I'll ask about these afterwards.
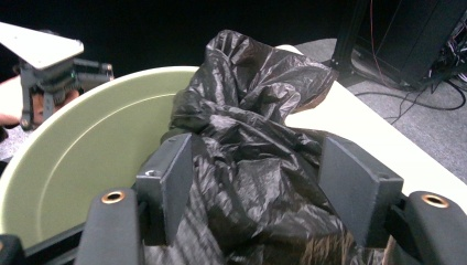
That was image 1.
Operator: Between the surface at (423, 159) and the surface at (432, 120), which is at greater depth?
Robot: The surface at (432, 120).
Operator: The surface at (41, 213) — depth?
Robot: 190 mm.
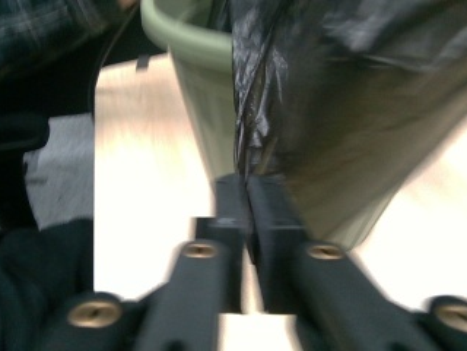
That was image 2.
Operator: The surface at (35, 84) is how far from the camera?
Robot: 1174 mm.
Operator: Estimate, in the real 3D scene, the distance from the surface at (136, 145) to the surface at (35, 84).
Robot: 1056 mm.
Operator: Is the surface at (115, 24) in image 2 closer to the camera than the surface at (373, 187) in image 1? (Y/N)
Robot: N.
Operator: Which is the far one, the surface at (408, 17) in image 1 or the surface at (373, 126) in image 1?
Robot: The surface at (408, 17) in image 1.
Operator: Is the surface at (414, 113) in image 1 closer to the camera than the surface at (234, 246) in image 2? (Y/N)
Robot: N.
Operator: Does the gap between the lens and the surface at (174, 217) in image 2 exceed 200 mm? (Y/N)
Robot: Y.
